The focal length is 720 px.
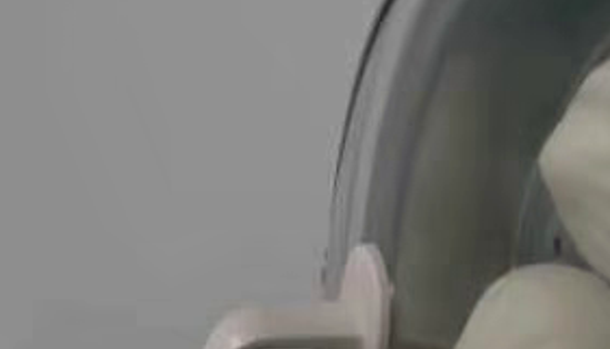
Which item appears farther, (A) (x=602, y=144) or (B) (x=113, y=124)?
(B) (x=113, y=124)

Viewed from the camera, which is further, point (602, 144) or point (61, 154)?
point (61, 154)

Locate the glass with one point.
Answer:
[433, 141]

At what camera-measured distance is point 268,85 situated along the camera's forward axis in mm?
516

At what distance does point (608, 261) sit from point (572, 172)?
0.092 feet

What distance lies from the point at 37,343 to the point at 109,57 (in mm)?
215

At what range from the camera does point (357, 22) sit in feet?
1.727

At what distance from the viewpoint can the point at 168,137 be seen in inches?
19.87

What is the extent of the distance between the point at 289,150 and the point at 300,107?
3.2 centimetres

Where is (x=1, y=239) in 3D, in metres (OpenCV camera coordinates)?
(-0.220, 0.046, 0.487)

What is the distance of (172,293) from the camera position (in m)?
0.510

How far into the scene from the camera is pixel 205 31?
50.7cm

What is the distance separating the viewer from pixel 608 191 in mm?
208

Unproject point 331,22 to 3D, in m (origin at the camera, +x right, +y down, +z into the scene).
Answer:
(0.015, -0.107, 0.523)

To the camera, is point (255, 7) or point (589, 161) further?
point (255, 7)

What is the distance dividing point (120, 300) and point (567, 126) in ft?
1.204

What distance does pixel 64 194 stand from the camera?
493 mm

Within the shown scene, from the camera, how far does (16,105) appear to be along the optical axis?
0.485 m
